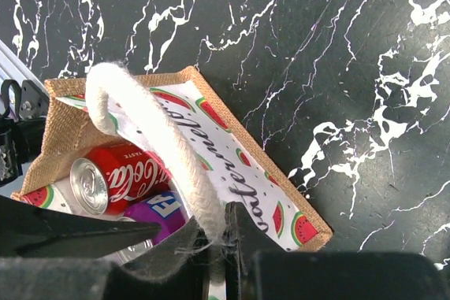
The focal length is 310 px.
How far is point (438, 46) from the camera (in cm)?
21.7
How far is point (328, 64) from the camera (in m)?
0.26
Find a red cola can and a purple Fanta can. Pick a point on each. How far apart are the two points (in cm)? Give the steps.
Red cola can: pixel (115, 176), depth ~ 26.6 cm
Purple Fanta can: pixel (162, 209), depth ~ 27.0 cm
Offset in the image plane ~ 4.9 cm
Depth offset = 27.0 - 26.6 = 0.4 cm
Straight-line distance = sqrt(offset in the image plane**2 + depth offset**2) = sqrt(4.9**2 + 0.4**2) = 4.9 cm
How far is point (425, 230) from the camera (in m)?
0.26
